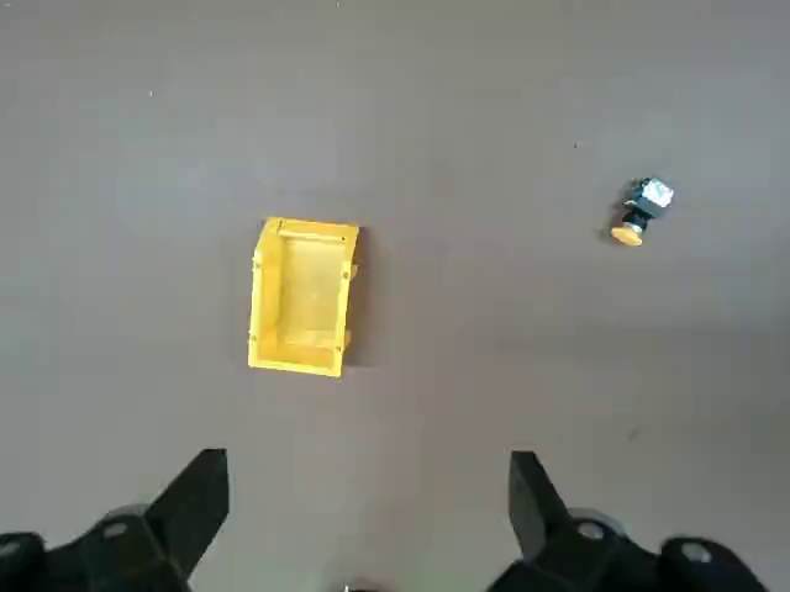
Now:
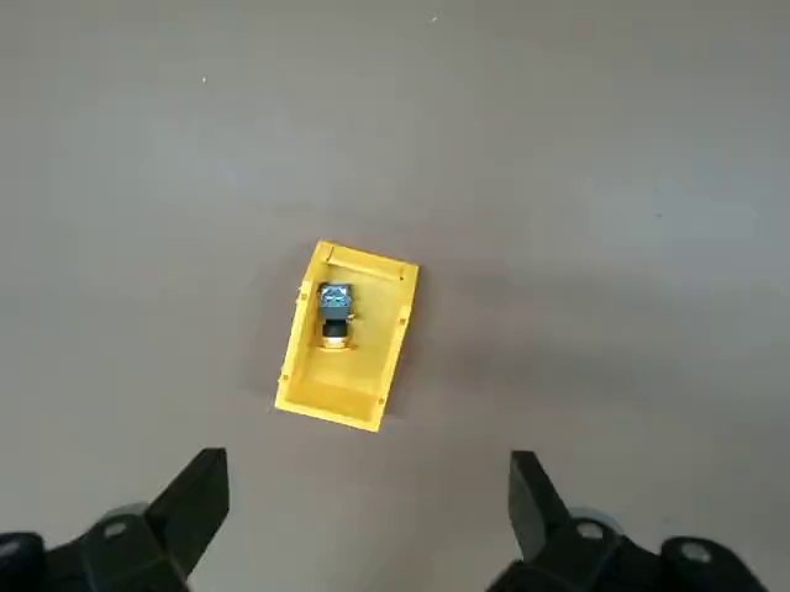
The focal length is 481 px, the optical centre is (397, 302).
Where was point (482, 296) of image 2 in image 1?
[420, 248]
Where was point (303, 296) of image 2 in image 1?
[257, 265]
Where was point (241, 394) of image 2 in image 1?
[220, 358]
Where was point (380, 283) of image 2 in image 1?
[325, 245]
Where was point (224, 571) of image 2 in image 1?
[226, 519]
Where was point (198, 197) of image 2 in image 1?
[160, 189]
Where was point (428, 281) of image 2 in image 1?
[372, 242]
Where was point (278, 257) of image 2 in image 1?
[235, 233]
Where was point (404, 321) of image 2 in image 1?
[347, 274]
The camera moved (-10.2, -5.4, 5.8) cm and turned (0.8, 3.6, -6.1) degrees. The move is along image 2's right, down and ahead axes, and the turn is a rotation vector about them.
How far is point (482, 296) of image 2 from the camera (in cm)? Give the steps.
Same point in image 1: (420, 248)
Lens distortion: small
Corrected for the turn = (420, 248) rotated by (-0.8, -3.6, 6.1) degrees = (395, 256)
Shift in x = 395 - 482 = -87 px
Pixels from centre = 395 - 397 = -2 px
Depth = (focal length * move right - pixels from centre * move ahead) / shift = (481 * (-10.2) - (-2) * 5.8) / (-87) = (-4906.2 - (-11.6)) / (-87) = -4894.6 / (-87) = 56.3 cm
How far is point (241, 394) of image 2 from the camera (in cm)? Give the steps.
Same point in image 1: (220, 358)
Lens distortion: small
Corrected for the turn = (220, 358) rotated by (-0.8, -3.6, 6.1) degrees = (179, 345)
Shift in x = 179 - 241 = -62 px
Pixels from centre = 179 - 397 = -218 px
Depth = (focal length * move right - pixels from centre * move ahead) / shift = (481 * (-10.2) - (-218) * 5.8) / (-62) = (-4906.2 - (-1264.4)) / (-62) = -3641.8 / (-62) = 58.7 cm
